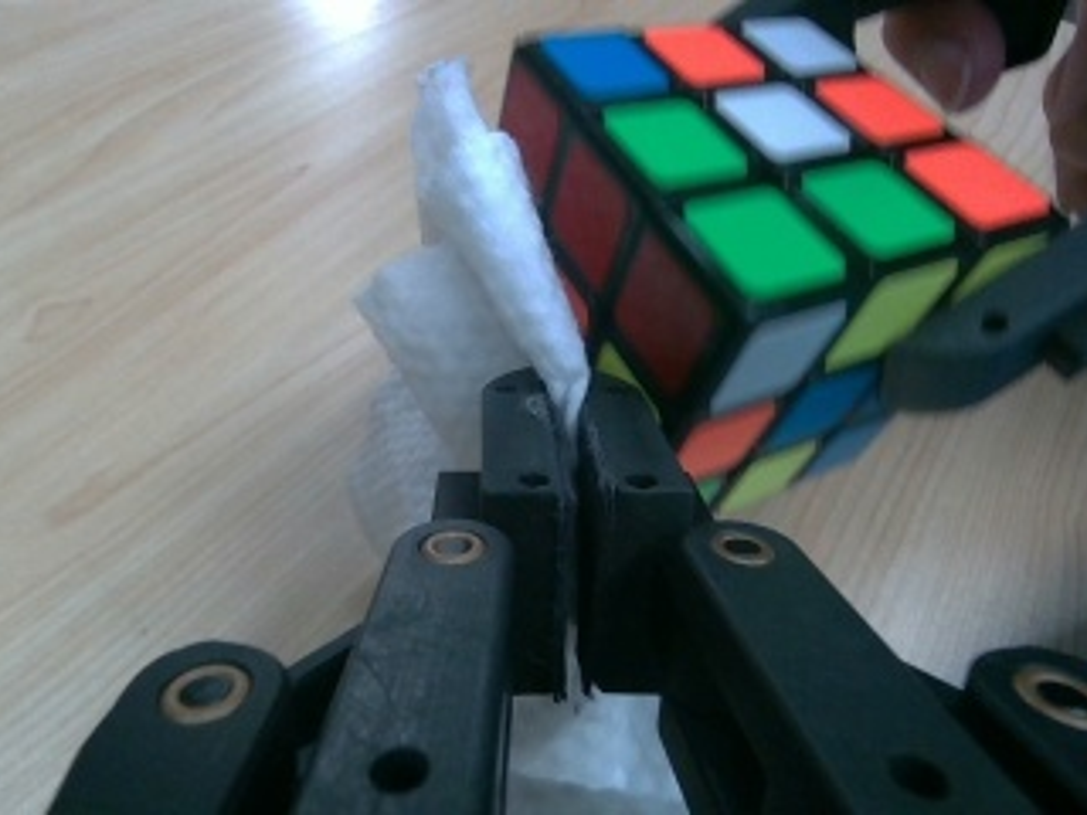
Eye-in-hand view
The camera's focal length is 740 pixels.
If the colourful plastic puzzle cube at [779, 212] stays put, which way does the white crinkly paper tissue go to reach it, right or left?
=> right
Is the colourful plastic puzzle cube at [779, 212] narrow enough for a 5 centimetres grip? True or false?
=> false
